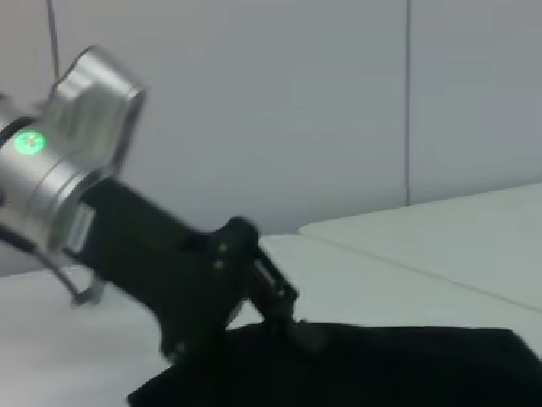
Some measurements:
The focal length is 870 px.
(1) What's the distance to the point at (142, 310) from the camera position (metres)? Return JSON.
Solution: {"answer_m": 0.688}
(2) How much deeper does the point at (500, 76) sit in the image than the point at (277, 391) (metres)? Return JSON.
Solution: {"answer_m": 0.618}
(3) At what distance from the camera does the point at (332, 380) appear (metres)? Return JSON.
Solution: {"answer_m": 0.488}
(4) Checking: how far is the point at (215, 128) from my camera right now (metres)? Return JSON.
Solution: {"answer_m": 0.940}
(5) Tell me the distance between the point at (142, 310) and the point at (329, 93). In metres, please. Return JSON.
Solution: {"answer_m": 0.406}
(6) What's the range from the camera to the point at (329, 93) (metres)? Return JSON.
Solution: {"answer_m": 0.994}
(7) what is distance of the point at (493, 36) to the camera
In metres, please. Return JSON.
Solution: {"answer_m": 1.081}
